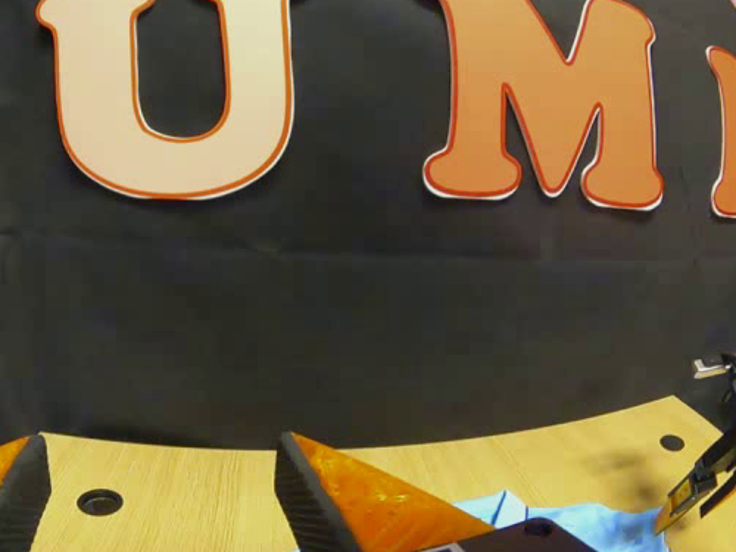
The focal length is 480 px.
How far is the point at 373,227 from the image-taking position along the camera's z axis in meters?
0.48

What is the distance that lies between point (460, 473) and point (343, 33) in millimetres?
602

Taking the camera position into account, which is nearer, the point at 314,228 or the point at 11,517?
the point at 11,517

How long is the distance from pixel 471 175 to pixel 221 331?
331mm

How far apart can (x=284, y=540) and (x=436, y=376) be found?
267 millimetres

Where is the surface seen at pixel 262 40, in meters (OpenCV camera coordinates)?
(-0.085, -0.269, 0.416)

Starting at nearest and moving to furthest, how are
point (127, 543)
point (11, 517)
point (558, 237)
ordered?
point (11, 517)
point (127, 543)
point (558, 237)

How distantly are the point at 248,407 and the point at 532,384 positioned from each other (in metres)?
0.37

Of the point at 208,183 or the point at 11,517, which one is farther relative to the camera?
the point at 208,183

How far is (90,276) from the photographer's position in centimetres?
46.1

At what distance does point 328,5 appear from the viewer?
420 mm

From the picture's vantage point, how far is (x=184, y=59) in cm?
41.7

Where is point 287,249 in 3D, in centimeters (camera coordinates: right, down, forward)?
(-8.2, -3.1, 47.6)

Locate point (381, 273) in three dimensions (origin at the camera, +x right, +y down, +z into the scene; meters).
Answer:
(0.015, -0.003, 0.491)

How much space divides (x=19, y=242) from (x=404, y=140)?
0.46 m

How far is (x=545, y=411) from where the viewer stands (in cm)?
60.5

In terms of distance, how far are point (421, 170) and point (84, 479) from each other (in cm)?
57.0

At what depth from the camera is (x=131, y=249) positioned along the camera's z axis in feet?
1.50

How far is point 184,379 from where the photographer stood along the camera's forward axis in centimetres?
50.9

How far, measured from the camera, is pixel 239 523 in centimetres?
45.5

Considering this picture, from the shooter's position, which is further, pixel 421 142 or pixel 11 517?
pixel 421 142

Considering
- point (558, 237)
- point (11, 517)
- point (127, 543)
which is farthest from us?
point (558, 237)

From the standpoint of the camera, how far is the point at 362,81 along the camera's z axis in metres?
0.45
